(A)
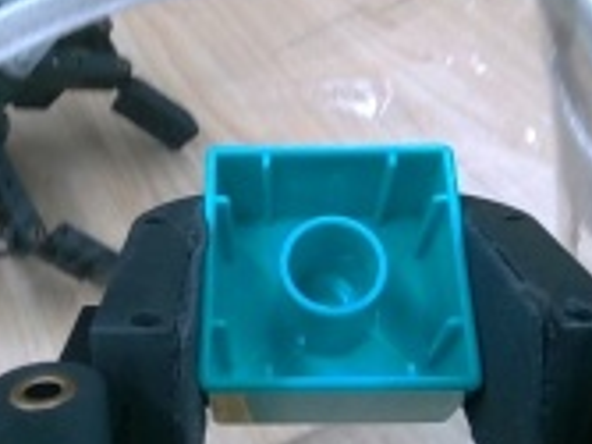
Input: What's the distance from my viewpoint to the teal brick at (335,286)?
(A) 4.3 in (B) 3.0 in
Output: A
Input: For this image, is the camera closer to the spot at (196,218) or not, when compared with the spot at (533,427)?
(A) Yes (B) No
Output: B
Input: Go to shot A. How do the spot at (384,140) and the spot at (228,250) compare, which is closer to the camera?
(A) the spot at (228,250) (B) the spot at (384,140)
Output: A
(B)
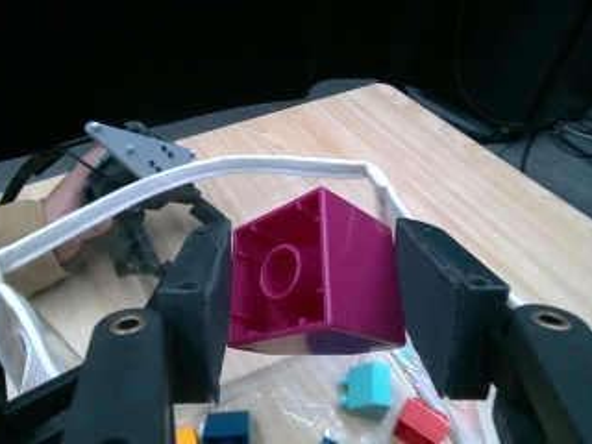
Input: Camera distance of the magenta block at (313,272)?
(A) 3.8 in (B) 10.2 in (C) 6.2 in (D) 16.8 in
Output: A
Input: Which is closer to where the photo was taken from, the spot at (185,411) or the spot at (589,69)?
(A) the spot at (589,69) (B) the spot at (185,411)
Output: B
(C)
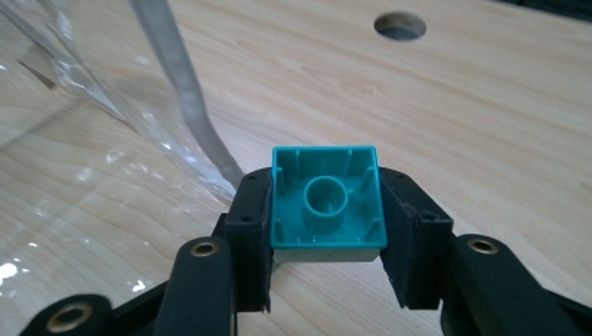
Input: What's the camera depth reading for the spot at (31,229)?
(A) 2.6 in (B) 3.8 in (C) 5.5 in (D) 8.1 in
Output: D
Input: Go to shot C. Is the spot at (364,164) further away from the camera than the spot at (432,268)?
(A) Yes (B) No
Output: A
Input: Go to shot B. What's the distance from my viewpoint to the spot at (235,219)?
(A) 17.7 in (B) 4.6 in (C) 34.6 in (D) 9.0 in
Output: A
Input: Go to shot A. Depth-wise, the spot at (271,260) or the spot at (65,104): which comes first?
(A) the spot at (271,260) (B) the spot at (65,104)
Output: A
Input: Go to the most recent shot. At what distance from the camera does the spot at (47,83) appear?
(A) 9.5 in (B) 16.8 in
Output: A
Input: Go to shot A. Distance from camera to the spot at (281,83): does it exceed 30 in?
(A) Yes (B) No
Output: B
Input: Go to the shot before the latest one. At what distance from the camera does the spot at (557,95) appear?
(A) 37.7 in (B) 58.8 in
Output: B
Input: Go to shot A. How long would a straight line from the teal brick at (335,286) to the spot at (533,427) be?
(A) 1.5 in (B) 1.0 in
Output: A
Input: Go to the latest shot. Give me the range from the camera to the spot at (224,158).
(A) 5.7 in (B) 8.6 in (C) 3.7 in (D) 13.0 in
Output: A
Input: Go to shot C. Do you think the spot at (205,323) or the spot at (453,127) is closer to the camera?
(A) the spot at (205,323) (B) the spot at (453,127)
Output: A
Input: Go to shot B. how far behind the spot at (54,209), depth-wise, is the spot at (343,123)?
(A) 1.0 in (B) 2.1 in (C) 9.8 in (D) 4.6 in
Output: C
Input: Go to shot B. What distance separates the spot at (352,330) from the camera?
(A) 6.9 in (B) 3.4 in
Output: B
